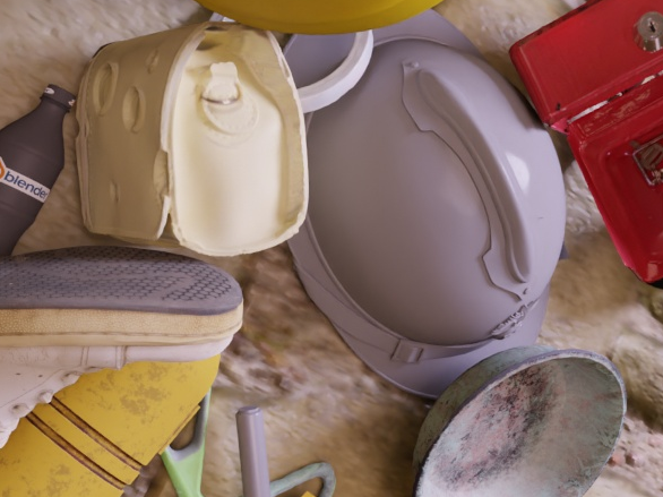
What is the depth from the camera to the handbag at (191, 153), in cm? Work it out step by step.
Edges: (204, 21), (204, 255)
Physical size across the view ≈ 11.8 cm
Size in the image = 255 − 21 = 234 px
Focal length ≈ 1040 px
Distance from the camera = focal length × physical size / size in the image = 1040 × 11.8 / 234 = 52.4 cm
